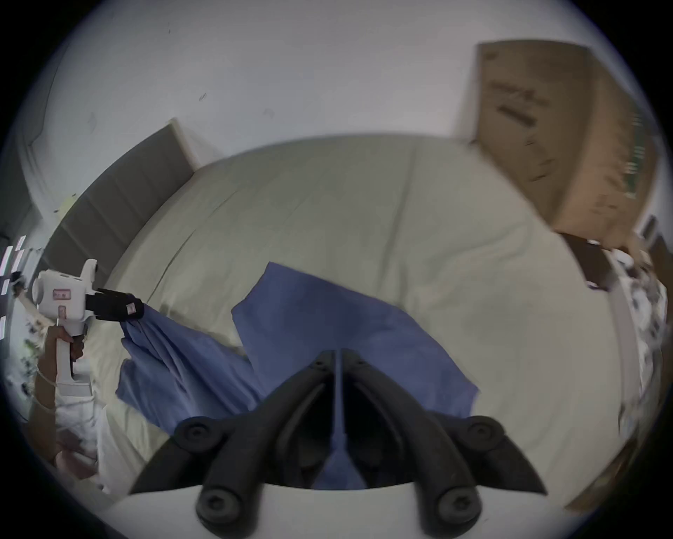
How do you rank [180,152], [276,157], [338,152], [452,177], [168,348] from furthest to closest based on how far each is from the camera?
1. [180,152]
2. [276,157]
3. [338,152]
4. [452,177]
5. [168,348]

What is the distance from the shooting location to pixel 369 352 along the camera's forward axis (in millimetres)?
209

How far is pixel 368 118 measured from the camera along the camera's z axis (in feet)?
2.228

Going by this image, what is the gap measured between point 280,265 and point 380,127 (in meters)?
0.771

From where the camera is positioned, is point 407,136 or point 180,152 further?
point 180,152

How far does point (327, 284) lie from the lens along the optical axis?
27.9 centimetres

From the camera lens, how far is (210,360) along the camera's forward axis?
0.716 feet

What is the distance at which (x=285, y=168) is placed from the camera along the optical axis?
56.2 centimetres

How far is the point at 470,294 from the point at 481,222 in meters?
0.173

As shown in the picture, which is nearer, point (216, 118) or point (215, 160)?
point (216, 118)

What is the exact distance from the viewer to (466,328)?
209mm

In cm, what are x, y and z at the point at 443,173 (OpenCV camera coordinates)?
(27.5, -24.6, 42.7)

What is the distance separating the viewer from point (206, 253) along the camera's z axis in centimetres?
37.7

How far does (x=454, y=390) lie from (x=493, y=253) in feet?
0.744

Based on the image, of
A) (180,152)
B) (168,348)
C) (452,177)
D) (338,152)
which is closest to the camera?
(168,348)

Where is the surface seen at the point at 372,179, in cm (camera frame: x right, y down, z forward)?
(8.5, -21.3, 43.7)

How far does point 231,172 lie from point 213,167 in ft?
0.986

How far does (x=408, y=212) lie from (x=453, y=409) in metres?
0.321

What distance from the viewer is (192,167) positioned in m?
0.887

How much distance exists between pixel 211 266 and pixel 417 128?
904 millimetres

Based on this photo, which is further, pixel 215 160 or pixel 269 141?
pixel 215 160

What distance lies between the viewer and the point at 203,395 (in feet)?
0.604

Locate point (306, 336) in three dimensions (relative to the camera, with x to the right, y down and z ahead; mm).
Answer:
(-37, 82, 235)
